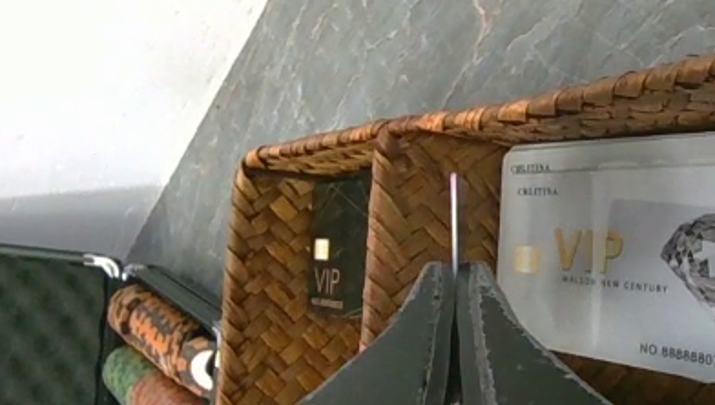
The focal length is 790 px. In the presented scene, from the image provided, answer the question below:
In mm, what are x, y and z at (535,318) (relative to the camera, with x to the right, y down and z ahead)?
(55, 36, 238)

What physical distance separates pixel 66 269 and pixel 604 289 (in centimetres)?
50.9

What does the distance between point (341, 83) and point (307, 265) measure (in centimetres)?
12.1

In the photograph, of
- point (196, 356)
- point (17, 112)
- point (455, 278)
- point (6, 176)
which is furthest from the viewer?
point (6, 176)

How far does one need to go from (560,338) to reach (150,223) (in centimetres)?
51.7

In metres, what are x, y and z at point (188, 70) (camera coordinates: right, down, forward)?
(-0.113, -0.091, 0.561)

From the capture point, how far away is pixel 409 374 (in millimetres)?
90

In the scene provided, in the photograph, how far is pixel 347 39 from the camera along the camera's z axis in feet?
1.394

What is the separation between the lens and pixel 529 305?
0.241m

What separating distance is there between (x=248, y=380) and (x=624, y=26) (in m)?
0.202

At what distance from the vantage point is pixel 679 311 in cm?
19.4

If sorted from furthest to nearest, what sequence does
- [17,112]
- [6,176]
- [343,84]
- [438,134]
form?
[6,176], [17,112], [343,84], [438,134]

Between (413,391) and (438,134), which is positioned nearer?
(413,391)

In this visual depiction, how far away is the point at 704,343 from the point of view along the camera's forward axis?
18.6 centimetres

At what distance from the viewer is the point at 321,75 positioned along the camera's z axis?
17.58 inches

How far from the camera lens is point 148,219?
697 mm

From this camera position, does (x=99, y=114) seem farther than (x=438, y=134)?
Yes

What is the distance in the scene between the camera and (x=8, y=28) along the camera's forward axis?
1.641 feet

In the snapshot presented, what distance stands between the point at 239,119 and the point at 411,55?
0.200 meters

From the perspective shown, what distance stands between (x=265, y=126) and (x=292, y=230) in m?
0.178

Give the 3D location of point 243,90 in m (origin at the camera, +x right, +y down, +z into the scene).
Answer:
(-0.074, -0.075, 0.541)

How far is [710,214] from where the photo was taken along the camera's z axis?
18.8cm
